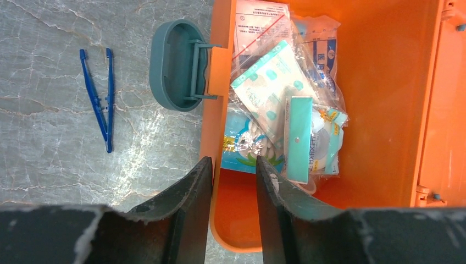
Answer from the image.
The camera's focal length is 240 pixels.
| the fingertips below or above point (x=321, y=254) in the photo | above |
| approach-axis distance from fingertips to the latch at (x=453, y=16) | 8.7 centimetres |
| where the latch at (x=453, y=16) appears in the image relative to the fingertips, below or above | above |
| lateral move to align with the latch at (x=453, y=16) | 15.4 centimetres right |
